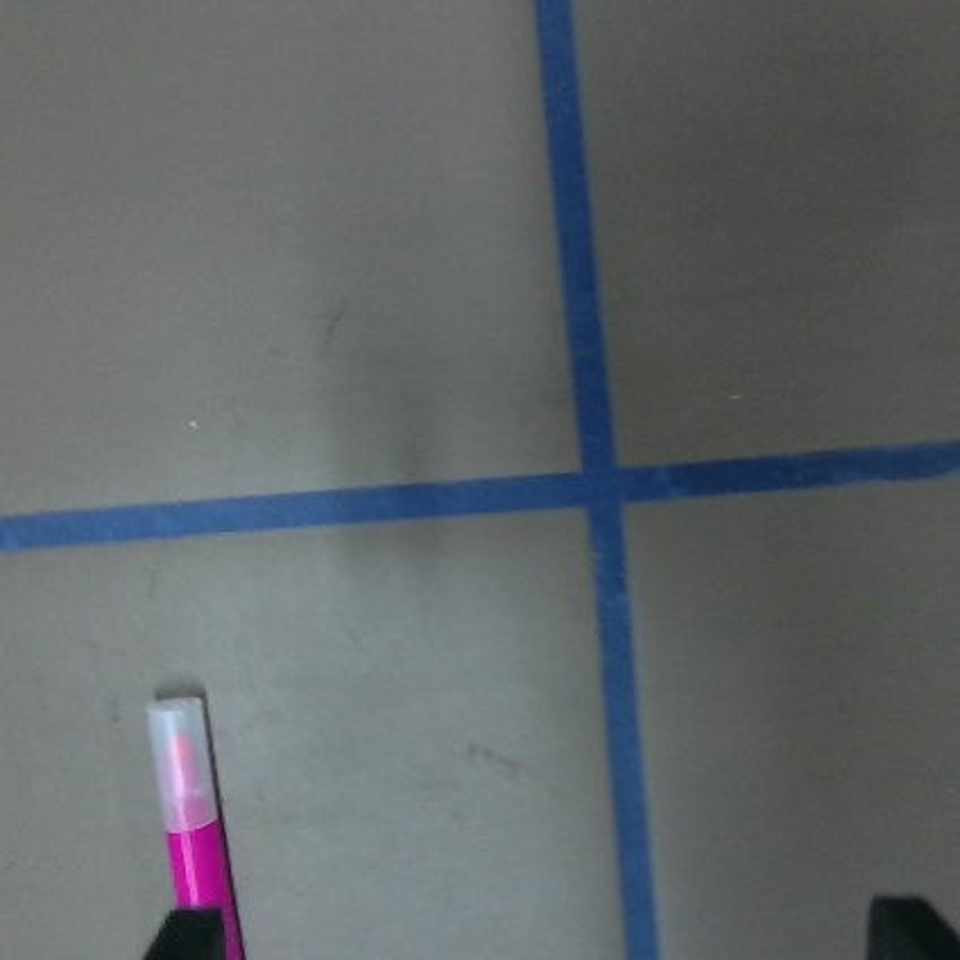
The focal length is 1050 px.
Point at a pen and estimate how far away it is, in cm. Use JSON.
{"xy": [173, 718], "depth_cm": 29.8}
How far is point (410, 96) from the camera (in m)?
0.28
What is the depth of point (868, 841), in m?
0.30
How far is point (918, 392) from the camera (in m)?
0.28
